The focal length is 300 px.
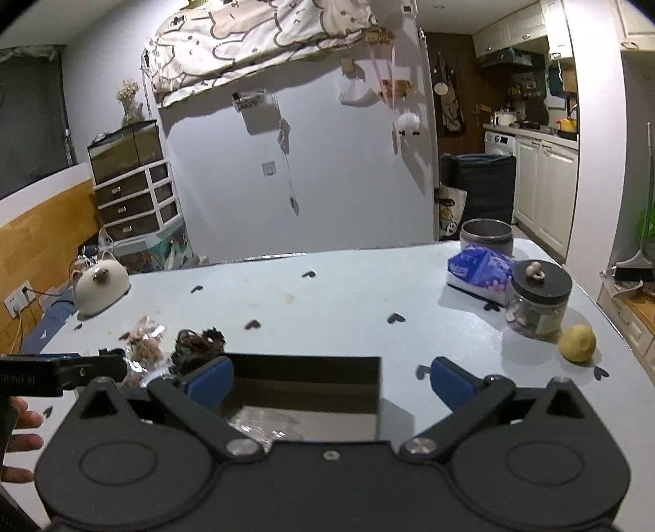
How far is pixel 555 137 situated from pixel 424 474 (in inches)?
90.66

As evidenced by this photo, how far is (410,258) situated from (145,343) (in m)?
0.534

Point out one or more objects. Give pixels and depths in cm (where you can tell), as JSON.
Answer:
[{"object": "blue tissue pack", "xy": [479, 270], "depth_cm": 45.8}, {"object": "black-lidded glass jar", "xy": [536, 299]}, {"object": "yellow ball", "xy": [577, 344], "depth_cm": 30.1}, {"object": "grey tin", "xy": [486, 237], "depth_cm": 51.9}]

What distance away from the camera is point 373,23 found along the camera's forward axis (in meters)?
0.792

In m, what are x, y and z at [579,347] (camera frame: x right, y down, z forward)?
(0.322, 0.083, 0.299)

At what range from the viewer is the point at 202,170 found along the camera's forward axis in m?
1.209

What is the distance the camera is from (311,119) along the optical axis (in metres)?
1.078

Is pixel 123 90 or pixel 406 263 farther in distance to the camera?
pixel 123 90

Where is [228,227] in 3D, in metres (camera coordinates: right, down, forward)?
(-0.495, -0.267, 1.345)

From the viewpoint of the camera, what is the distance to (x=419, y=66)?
0.925 m

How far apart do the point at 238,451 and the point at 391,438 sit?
282mm

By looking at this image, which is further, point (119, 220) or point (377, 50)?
point (119, 220)

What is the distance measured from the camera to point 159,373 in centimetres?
41.5

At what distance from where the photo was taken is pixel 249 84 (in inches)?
39.21

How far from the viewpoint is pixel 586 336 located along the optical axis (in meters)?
0.297

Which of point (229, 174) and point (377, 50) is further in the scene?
point (229, 174)

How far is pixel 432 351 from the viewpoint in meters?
0.393

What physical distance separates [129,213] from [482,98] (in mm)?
3367
